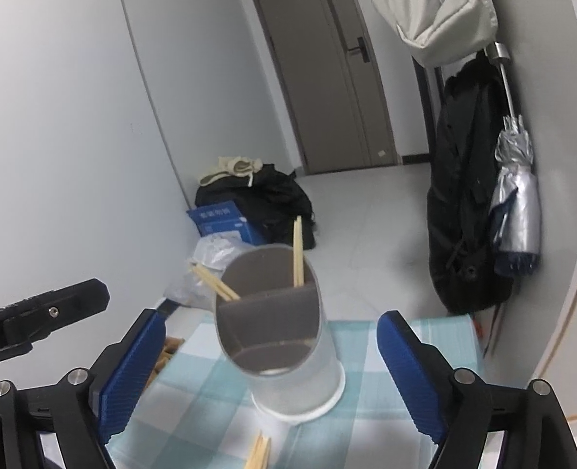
The distance from the camera to point (411, 0) comes out to 0.32 metres.
Point (195, 105) appears at a camera distance of 1.52 metres.
The distance from the camera to point (273, 187) comes out to 1.42 metres.
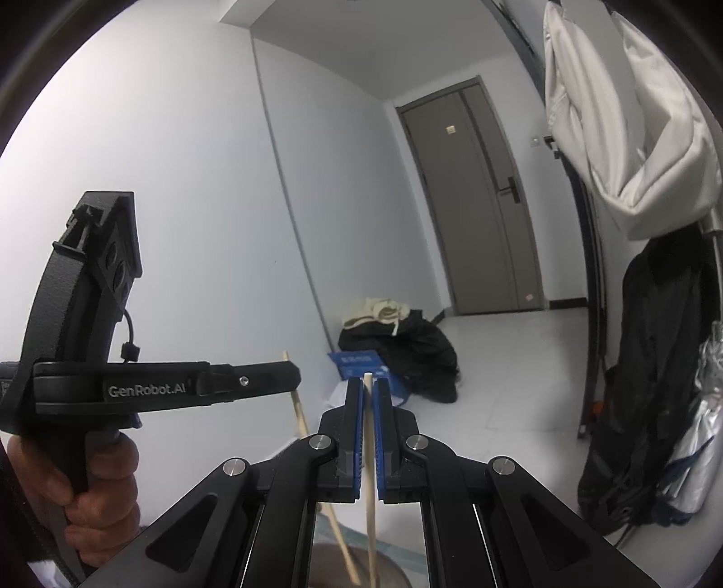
The distance from the camera to point (432, 252) comes out to 2.37 metres.
Point (230, 205) appears at a camera distance of 0.99 metres.
The distance from the camera to point (334, 159) comes out to 1.51 metres.
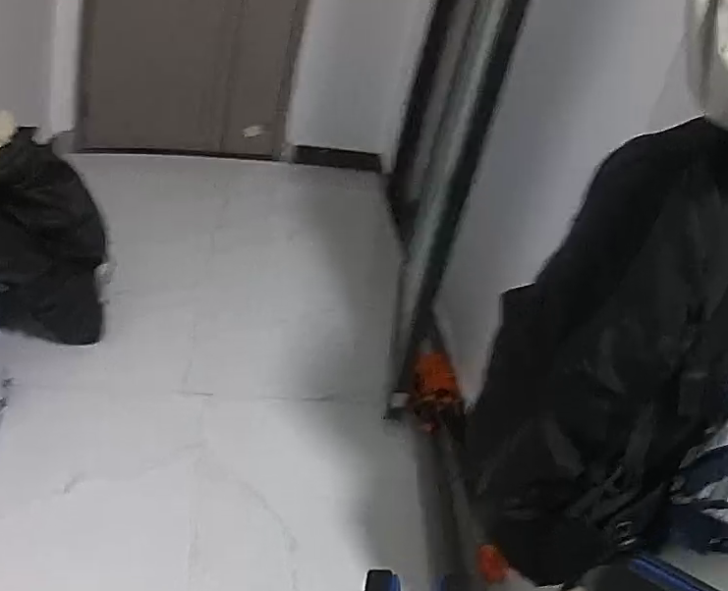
The distance from the camera to point (65, 320) comes out to 1.15 metres.
Point (540, 396) appears at a camera distance of 0.47 metres.
The distance from the camera to point (385, 213) comes out to 2.06 metres.
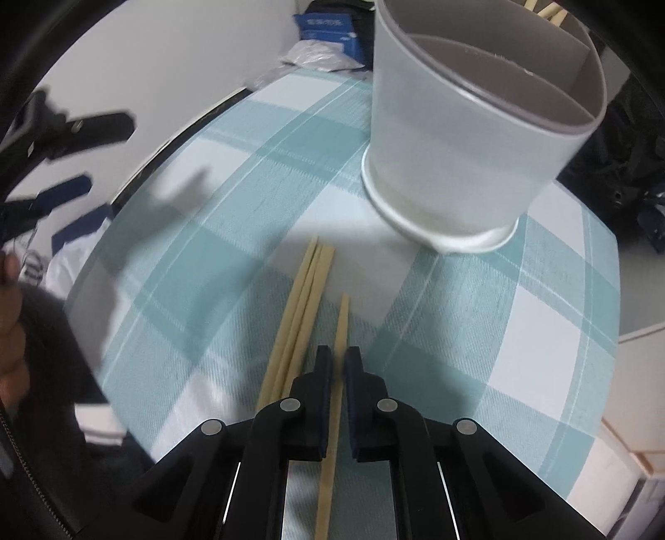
The distance from the camera to point (331, 109) comes out to 0.18 metres.
Point (325, 144) appears at a camera distance of 0.17 metres.
The distance from the camera to point (532, 275) comes out to 0.14 metres.
